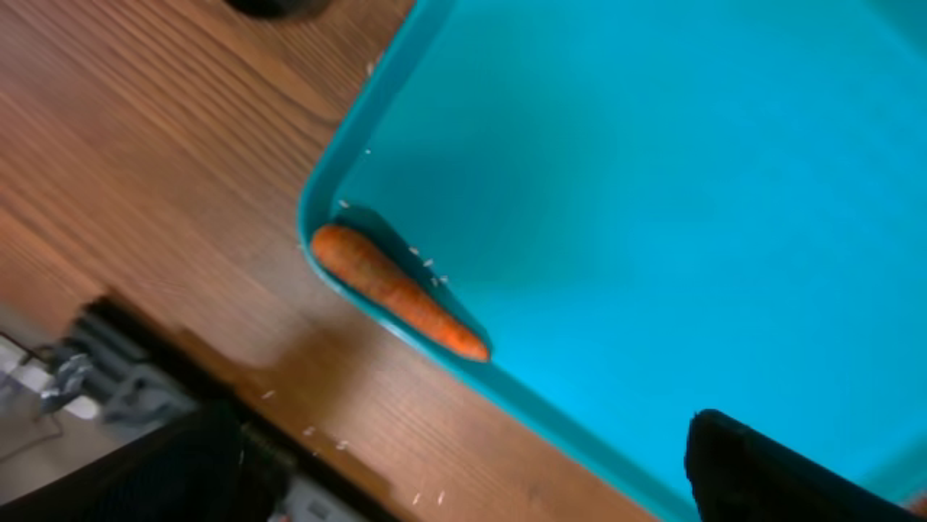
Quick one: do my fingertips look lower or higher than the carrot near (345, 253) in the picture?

Lower

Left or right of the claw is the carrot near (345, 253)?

Left

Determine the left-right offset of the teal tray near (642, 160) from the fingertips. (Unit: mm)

97 millimeters right

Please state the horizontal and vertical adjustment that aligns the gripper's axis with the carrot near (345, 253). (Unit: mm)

66 millimeters left / 38 millimeters down

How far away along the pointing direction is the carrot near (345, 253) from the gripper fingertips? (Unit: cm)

16.5 centimeters

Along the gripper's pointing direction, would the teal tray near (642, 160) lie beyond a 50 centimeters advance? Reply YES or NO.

NO

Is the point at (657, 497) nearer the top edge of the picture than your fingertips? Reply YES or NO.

NO

